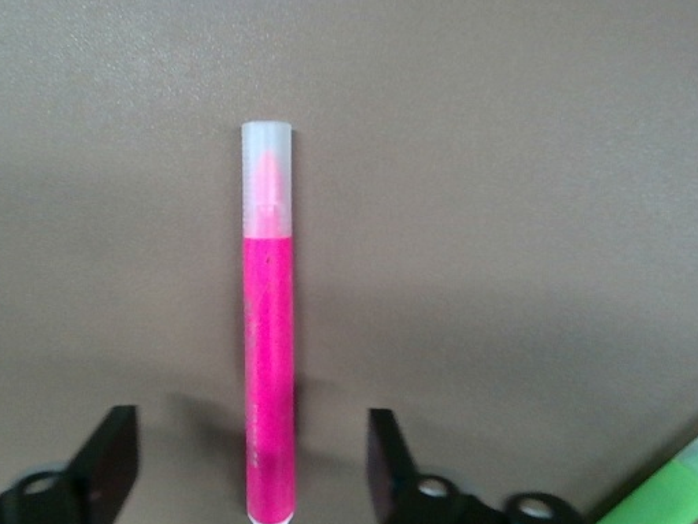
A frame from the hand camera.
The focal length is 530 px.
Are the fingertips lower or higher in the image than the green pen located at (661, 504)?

The fingertips are higher in the image.

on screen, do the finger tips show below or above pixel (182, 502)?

The finger tips appear above pixel (182, 502) in the image.

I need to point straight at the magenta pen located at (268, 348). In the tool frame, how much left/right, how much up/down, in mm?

It's 4 mm to the right and 25 mm up.

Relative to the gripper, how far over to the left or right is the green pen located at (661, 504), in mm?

126 mm to the right, more or less.

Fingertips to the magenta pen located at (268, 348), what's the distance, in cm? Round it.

I'd put it at 3 cm.

